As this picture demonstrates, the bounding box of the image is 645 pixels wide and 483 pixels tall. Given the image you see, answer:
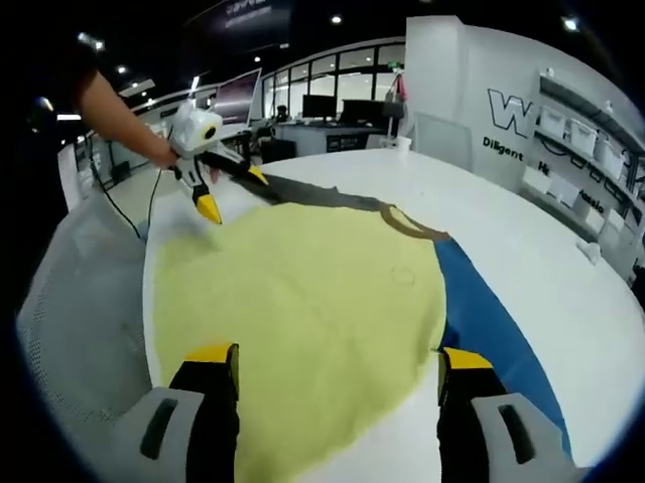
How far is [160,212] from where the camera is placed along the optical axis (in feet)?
1.303

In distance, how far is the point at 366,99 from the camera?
3.178 metres

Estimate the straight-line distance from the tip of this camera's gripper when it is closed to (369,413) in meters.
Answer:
0.073

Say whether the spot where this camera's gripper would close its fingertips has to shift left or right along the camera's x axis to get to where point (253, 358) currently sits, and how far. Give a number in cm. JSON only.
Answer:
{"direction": "left", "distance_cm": 8.3}

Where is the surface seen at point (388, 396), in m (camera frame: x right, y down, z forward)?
(0.045, 0.119, 0.142)

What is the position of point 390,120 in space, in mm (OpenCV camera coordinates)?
(710, -1659, 2243)

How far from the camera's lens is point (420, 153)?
40.91 inches

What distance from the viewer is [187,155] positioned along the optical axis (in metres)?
0.249

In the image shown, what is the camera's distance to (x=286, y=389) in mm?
145

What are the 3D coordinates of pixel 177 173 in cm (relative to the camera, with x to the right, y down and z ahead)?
(-24.3, -12.3, 25.1)

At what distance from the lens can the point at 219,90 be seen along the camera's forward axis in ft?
2.152

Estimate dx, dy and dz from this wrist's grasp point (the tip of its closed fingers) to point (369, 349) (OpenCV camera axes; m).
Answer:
(0.021, 0.033, 0.050)

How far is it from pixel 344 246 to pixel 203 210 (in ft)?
0.683

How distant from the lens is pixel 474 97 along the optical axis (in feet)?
5.120

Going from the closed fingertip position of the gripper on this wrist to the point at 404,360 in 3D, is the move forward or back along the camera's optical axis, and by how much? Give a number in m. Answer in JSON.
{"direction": "forward", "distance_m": 0.039}

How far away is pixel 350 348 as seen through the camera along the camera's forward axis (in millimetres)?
178

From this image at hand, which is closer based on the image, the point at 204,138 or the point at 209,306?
the point at 209,306

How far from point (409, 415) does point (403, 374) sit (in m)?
0.039

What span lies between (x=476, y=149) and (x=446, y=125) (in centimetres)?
135.6

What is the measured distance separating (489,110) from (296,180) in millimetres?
2534

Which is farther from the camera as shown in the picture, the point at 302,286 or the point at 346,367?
the point at 302,286

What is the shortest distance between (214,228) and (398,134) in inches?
108.60

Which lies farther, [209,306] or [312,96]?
[312,96]

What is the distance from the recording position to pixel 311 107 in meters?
2.421

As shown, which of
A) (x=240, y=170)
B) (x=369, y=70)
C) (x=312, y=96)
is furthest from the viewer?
(x=369, y=70)

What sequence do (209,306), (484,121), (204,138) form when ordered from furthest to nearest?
(484,121), (204,138), (209,306)

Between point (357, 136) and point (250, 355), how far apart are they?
2511mm
